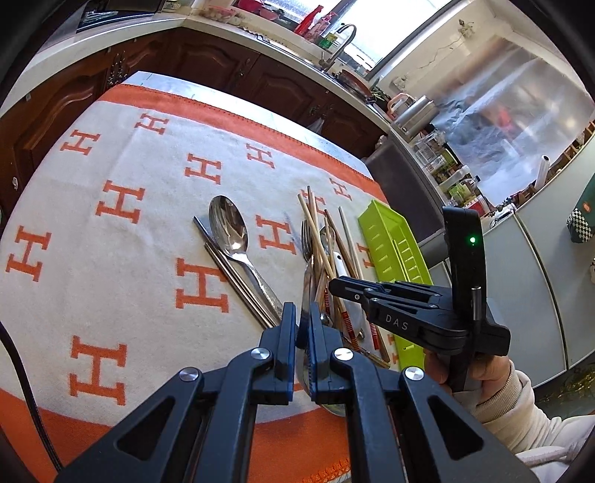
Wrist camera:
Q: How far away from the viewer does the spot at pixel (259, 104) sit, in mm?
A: Approximately 820 mm.
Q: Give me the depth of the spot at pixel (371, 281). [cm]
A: Approximately 33.3 cm.
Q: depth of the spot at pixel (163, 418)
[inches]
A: Approximately 1.9 in.
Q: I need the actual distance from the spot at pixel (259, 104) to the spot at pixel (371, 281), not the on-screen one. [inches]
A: Approximately 34.4 in.
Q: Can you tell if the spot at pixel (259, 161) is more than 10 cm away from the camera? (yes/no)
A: Yes.
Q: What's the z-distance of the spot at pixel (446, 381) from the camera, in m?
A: Approximately 0.149 m.
